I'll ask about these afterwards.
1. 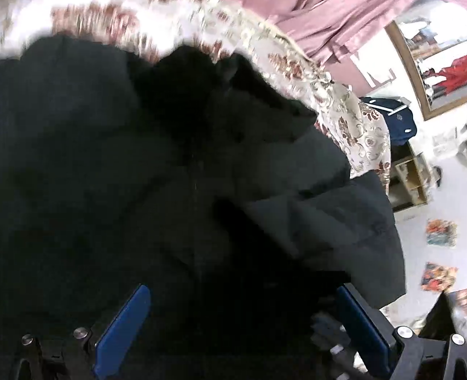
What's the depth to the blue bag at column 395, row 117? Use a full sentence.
From the look of it, the blue bag at column 395, row 117 is 100.3 cm from the camera.
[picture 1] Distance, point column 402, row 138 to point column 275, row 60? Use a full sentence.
As the crow flies, point column 402, row 138 to point column 275, row 60 is 87.5 cm.
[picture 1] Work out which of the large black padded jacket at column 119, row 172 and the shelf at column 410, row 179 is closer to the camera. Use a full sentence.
Comparing the large black padded jacket at column 119, row 172 with the shelf at column 410, row 179, the nearer to the camera is the large black padded jacket.
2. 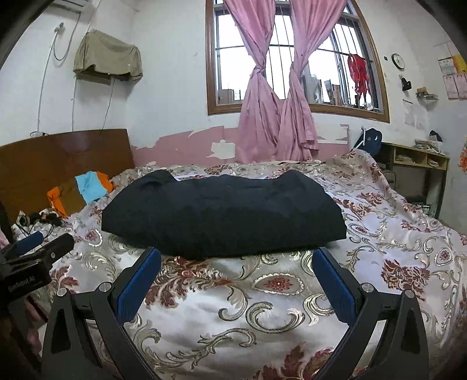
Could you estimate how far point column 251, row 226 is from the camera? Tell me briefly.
The scene depth at point column 251, row 226 is 30.9 cm.
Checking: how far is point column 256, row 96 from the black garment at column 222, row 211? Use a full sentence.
distance from point column 256, row 96 to the black garment at column 222, row 211 is roughly 131.8 cm
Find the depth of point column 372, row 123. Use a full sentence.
Relative to the camera, point column 372, row 123 sits at a depth of 120.9 cm.
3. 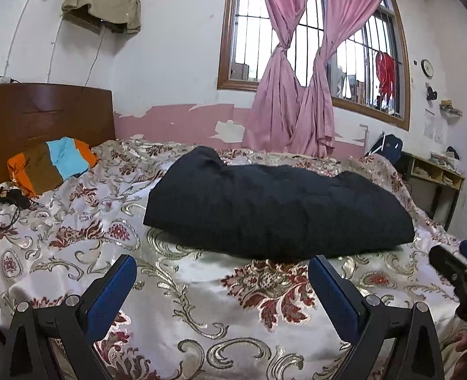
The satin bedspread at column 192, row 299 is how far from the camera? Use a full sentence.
The camera is separated from the satin bedspread at column 192, row 299 by 26.2 cm.
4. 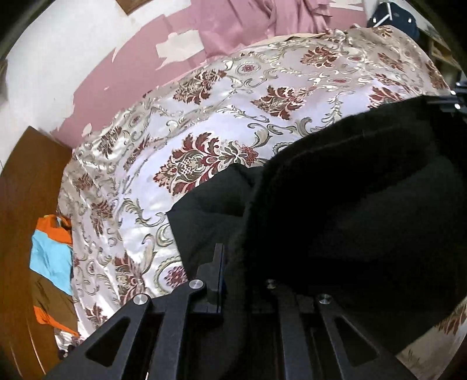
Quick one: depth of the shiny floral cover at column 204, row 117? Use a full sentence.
Looking through the camera, the shiny floral cover at column 204, row 117 is about 38.2 cm away.
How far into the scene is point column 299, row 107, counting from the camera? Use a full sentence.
Point column 299, row 107 has a depth from the camera of 35.2 cm.
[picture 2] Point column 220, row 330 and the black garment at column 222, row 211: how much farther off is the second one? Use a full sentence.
The additional distance from the camera to the black garment at column 222, row 211, beyond point column 220, row 330, is 12.9 cm.
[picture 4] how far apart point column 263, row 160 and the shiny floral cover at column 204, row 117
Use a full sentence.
The shiny floral cover at column 204, row 117 lies at a distance from point column 263, row 160 of about 18.9 cm.
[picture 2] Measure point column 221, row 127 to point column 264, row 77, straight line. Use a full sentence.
Measured point to point, point column 221, row 127 and point column 264, row 77 are 60.9 cm apart.
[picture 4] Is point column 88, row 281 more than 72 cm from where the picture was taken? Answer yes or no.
no
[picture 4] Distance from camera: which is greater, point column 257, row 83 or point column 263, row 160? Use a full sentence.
Of the pair point column 257, row 83 and point column 263, row 160, the one farther out is point column 257, row 83.
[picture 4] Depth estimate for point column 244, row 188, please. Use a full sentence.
The camera sees point column 244, row 188 at a depth of 25.4 cm.
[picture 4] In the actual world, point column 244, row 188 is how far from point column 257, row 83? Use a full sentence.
Measured point to point, point column 244, row 188 and point column 257, row 83 are 40.1 cm apart.
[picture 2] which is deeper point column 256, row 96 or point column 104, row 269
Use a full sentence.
When point column 256, row 96 and point column 104, row 269 are compared by camera distance, the farther is point column 256, row 96.
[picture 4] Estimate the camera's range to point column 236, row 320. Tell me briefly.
The scene depth at point column 236, row 320 is 6.5 cm.
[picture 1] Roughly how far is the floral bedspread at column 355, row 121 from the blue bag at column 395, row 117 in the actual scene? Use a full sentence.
The floral bedspread at column 355, row 121 and the blue bag at column 395, row 117 are 36.4 cm apart.
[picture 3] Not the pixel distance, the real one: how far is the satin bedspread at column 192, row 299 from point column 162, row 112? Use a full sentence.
From the satin bedspread at column 192, row 299 to point column 162, row 112 it is 152.0 cm.
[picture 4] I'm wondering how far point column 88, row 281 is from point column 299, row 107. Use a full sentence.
The Euclidean distance from point column 299, row 107 to point column 88, row 281 measures 78.4 cm.
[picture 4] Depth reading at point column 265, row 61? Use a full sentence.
The camera's distance to point column 265, row 61 comes out to 46.1 cm.
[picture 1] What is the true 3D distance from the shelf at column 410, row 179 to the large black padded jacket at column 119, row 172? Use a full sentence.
The distance from the shelf at column 410, row 179 to the large black padded jacket at column 119, row 172 is 182.2 cm.
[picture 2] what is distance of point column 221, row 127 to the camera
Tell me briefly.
Point column 221, row 127 is at a depth of 147.5 cm.
